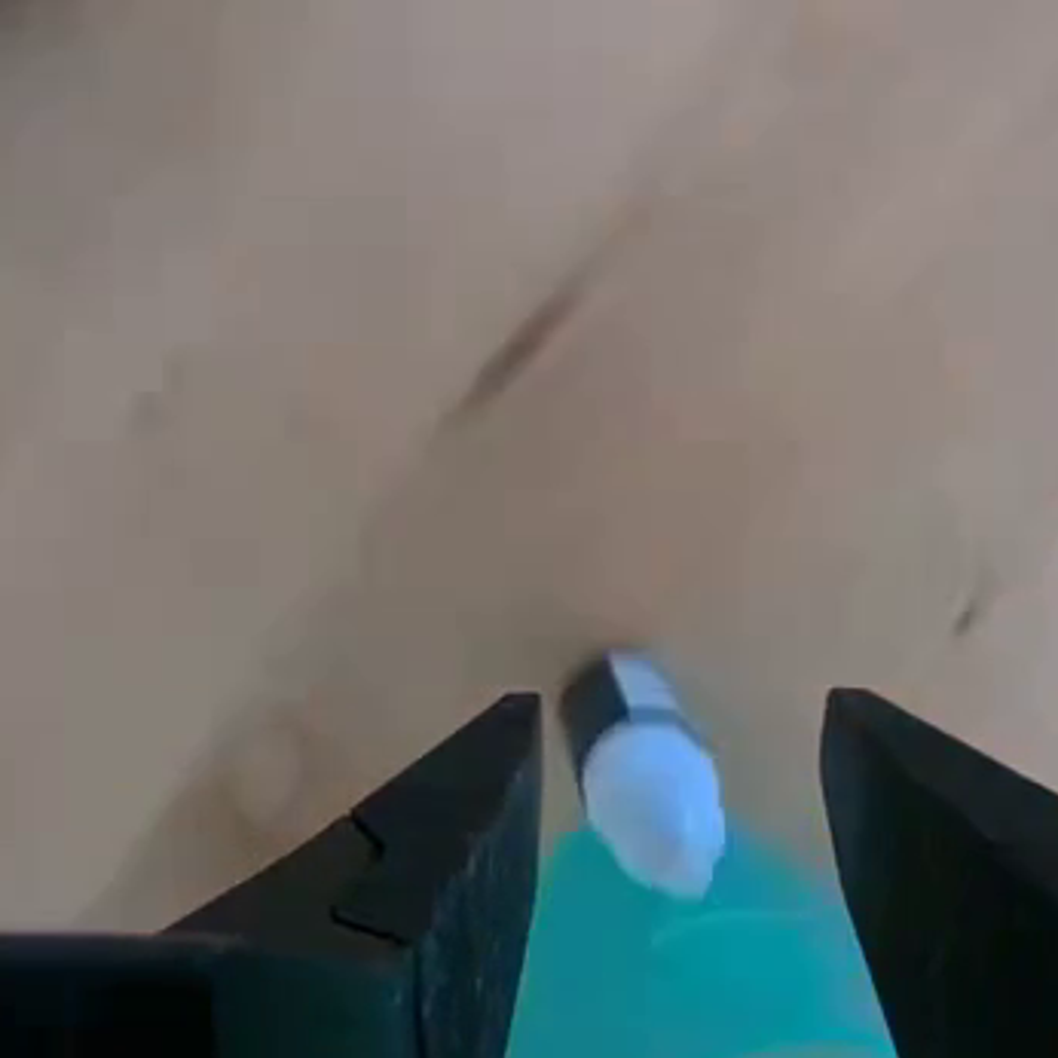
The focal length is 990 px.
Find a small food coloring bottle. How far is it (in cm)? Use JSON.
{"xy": [643, 811], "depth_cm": 12.8}
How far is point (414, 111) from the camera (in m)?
0.130
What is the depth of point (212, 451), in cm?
13.7
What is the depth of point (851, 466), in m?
0.154
